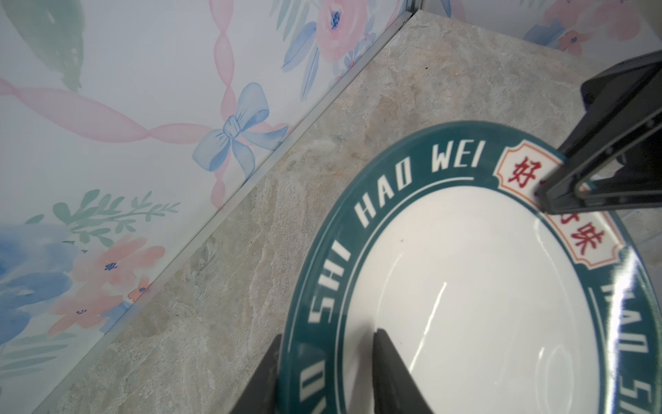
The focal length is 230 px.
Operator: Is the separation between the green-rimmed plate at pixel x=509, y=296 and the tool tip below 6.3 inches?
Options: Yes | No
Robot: Yes
